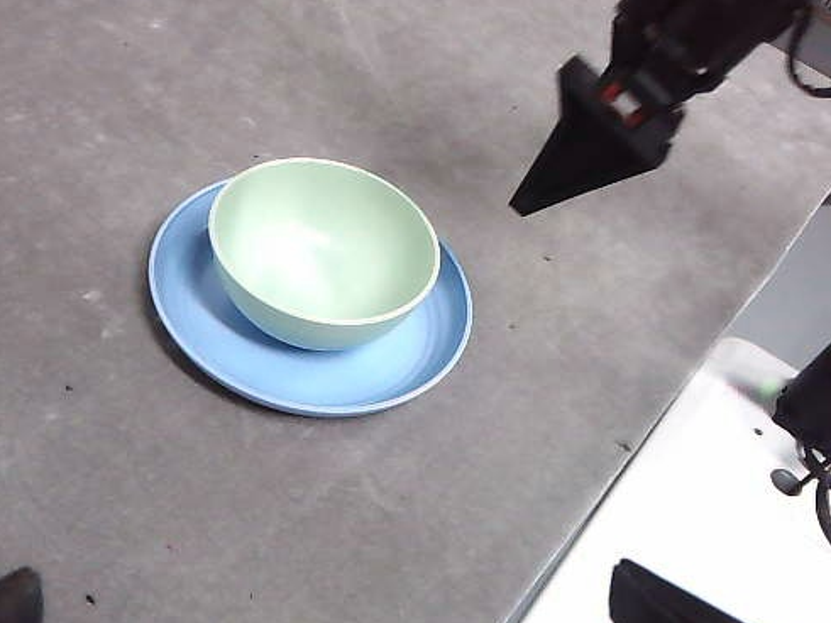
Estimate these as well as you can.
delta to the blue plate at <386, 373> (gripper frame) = Right 34 millimetres, down 75 millimetres, forward 332 millimetres
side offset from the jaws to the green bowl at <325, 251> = Left 3 millimetres
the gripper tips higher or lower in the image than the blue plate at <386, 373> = Lower
